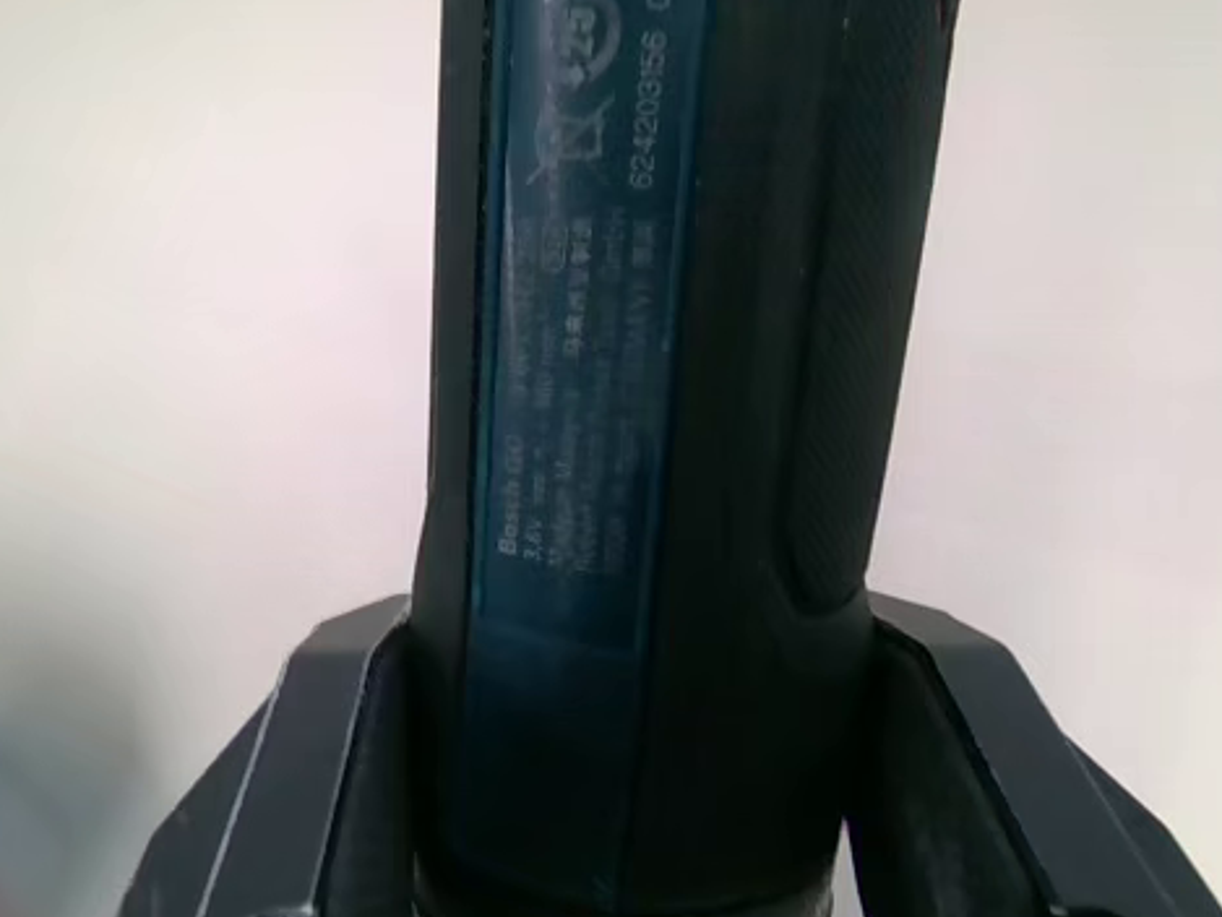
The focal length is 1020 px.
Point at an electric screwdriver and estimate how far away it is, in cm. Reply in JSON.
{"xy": [691, 123], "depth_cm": 6.0}
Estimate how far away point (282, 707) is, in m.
0.071
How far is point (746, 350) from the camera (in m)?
0.064
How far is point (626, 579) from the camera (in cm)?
6.8
